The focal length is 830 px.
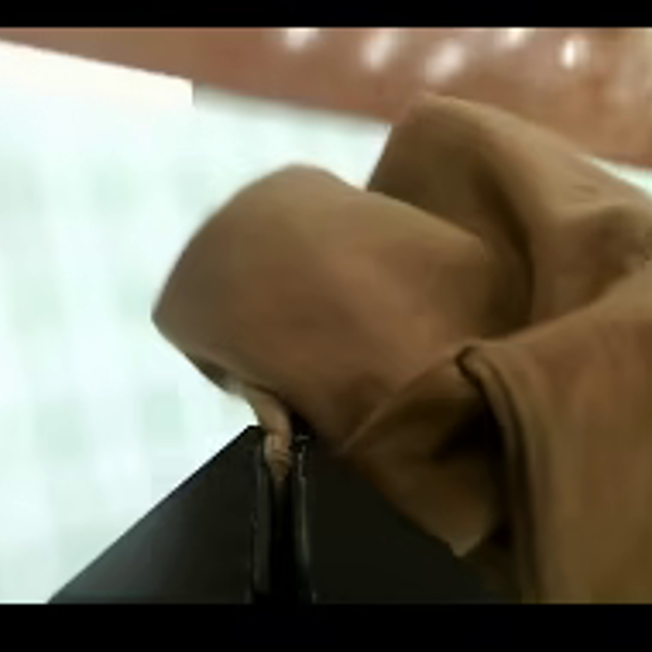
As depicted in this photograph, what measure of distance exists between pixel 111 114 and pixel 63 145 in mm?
60

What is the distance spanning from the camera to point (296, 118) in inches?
31.66

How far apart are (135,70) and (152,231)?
0.15 metres

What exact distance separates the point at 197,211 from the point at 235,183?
58 mm

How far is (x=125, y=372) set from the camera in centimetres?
57.5

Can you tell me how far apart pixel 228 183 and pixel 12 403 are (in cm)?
28.5

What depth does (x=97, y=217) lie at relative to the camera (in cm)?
59.8

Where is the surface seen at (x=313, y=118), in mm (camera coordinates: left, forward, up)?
(12, 824, 207)

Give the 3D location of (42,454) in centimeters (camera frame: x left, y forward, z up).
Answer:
(18.0, 51.6, -8.2)

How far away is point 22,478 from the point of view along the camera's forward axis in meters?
0.50

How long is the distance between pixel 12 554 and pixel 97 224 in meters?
0.24

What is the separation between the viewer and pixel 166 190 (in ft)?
2.15

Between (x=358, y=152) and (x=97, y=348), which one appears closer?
(x=97, y=348)

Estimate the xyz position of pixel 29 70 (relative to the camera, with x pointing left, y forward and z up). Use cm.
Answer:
(21.8, 59.7, 18.8)

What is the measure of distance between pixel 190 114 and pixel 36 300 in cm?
24.4

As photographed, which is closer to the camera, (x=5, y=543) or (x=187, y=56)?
(x=5, y=543)

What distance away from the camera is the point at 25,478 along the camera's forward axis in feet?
1.65

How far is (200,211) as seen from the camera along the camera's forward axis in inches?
26.54

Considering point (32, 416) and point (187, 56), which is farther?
point (187, 56)

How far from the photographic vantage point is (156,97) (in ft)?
2.23

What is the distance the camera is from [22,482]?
501 millimetres
